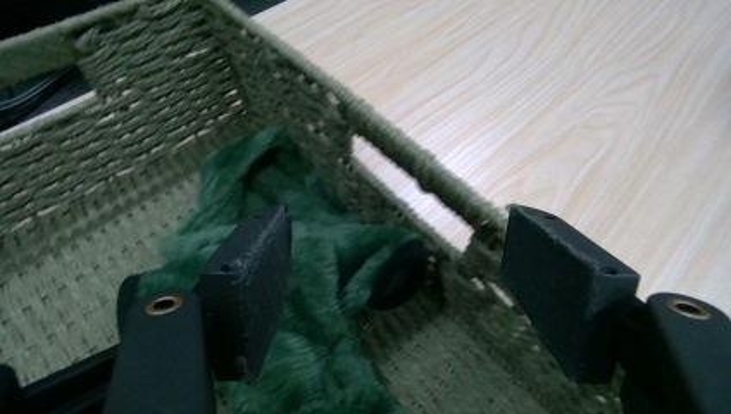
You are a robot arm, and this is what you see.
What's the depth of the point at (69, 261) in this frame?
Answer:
~9.9 in
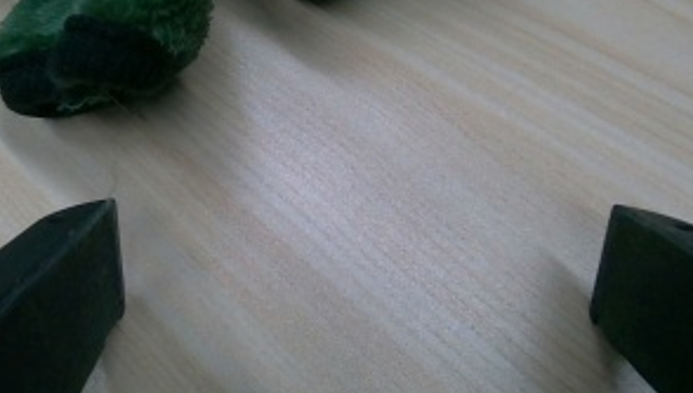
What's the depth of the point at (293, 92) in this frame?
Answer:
~4.8 in
